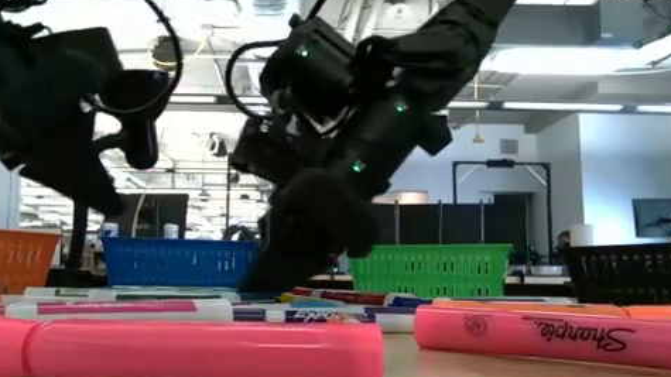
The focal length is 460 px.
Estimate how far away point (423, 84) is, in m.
0.355
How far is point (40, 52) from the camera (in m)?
0.315
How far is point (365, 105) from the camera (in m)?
0.358
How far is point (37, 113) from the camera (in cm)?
25.6
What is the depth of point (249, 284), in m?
0.322
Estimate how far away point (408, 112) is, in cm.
34.8
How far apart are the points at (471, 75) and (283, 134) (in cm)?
15.4
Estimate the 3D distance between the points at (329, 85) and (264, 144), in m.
0.080
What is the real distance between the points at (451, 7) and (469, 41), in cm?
3.3
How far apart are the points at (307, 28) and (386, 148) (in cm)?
11.4
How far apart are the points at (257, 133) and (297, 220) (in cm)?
6.5
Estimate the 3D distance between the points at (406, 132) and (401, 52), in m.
0.057
